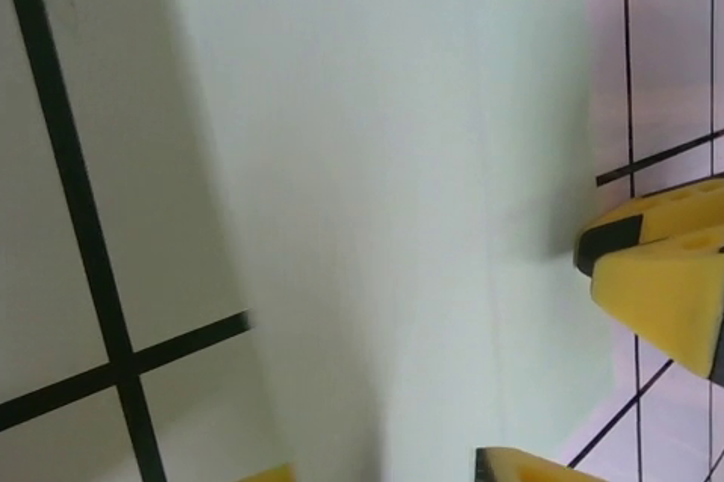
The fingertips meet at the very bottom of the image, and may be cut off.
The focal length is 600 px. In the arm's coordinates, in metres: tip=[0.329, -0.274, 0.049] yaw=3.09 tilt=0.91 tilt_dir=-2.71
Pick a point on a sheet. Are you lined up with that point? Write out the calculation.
Sheet: at (389, 117)
Going straight down, the gripper lands at: (273, 414)
Error right in the image ≈ 0.032 m
Error up in the image ≈ 0.062 m
Image right, in the arm's axes = (cos(yaw), sin(yaw)) = (cos(3.09), sin(3.09)) = (-0.999, 0.052)
Image up, in the arm's axes = (-sin(yaw), cos(yaw)) = (-0.052, -0.999)
Move = error right · image right + error up · image up = 0.032 · (-0.999, 0.052) + 0.062 · (-0.052, -0.999) = (-0.035, -0.060) m
Goal = tip + move = (0.329, -0.274) + (-0.035, -0.060) = (0.294, -0.334) m
Distance to move = √((-0.035)² + (-0.060)²) = 0.069 m
Lined up (within 0.02 m)? 0.069 ≥ 0.02, so no
